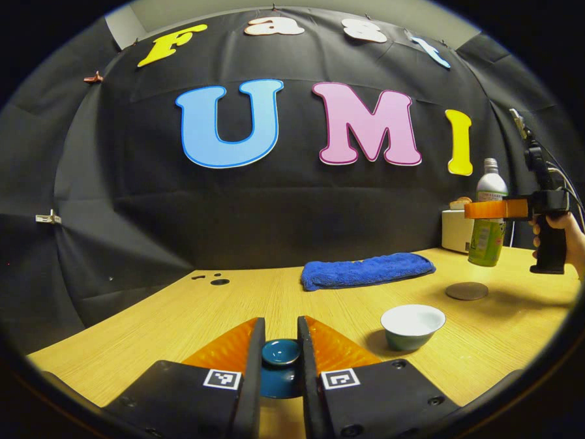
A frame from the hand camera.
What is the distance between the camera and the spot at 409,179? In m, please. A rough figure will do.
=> 0.62 m.
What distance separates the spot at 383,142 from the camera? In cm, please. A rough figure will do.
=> It's about 58 cm away.
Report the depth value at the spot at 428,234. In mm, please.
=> Around 674 mm.
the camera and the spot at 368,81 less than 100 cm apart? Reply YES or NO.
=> YES
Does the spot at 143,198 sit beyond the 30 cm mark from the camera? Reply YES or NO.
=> YES
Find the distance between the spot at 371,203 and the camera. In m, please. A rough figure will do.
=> It's about 0.62 m away.
